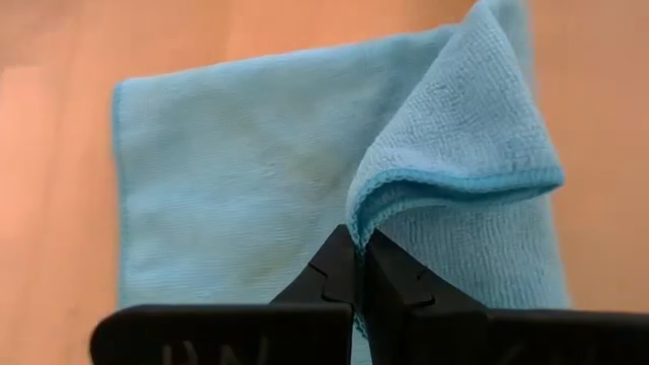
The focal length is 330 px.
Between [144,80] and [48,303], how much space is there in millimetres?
126

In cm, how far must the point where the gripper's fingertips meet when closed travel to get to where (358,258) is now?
2.4

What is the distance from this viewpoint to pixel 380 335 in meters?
0.080

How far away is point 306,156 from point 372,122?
33mm

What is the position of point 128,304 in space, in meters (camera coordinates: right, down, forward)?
(-0.096, 0.057, 0.156)

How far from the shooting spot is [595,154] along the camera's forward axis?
134 millimetres

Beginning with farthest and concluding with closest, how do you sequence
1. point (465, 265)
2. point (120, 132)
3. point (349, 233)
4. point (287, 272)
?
point (120, 132) > point (287, 272) > point (465, 265) > point (349, 233)

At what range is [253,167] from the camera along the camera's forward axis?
0.507 feet

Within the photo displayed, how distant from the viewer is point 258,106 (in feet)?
0.511

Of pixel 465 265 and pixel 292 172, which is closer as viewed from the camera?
pixel 465 265

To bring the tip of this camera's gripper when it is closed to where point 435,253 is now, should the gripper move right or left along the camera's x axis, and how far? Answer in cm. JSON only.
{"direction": "right", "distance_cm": 3.1}

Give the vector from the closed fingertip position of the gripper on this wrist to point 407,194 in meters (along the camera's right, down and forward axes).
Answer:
(0.016, -0.016, 0.000)

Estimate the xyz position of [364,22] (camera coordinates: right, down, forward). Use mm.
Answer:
(18, -79, 158)

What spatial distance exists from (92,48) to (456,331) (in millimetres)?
228

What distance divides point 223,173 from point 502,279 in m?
0.126

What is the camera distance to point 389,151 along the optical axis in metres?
0.110

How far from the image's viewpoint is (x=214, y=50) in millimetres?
170

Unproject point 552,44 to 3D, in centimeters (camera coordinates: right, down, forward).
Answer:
(9.8, -6.2, 14.2)

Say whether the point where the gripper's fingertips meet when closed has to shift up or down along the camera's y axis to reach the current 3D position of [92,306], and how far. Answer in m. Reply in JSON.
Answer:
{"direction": "down", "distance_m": 0.042}

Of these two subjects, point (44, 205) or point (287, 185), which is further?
point (44, 205)

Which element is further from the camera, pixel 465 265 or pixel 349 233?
pixel 465 265

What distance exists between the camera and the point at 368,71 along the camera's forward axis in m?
0.148

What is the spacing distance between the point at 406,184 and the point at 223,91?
0.333 ft

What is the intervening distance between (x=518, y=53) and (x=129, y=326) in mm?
164

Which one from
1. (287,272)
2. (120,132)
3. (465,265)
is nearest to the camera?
(465,265)

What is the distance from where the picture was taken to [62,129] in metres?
0.181

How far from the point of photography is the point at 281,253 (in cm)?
14.6
